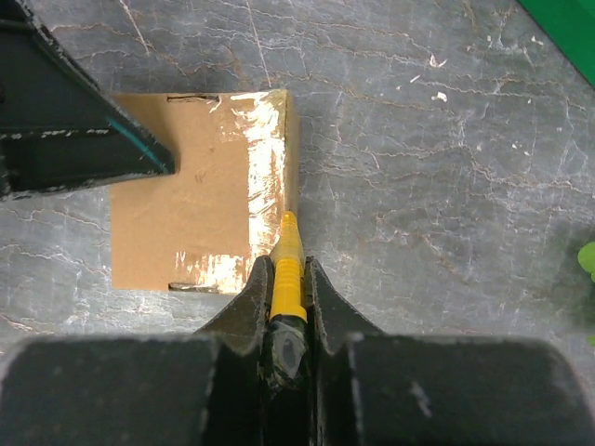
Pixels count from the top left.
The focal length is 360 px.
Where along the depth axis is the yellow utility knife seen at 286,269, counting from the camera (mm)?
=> 118mm
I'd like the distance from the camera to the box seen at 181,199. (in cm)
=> 19.9cm
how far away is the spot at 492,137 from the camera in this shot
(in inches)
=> 10.3in
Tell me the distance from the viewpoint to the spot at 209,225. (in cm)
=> 19.7cm
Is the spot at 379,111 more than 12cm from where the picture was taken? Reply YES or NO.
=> YES
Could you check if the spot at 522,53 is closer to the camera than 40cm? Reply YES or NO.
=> YES
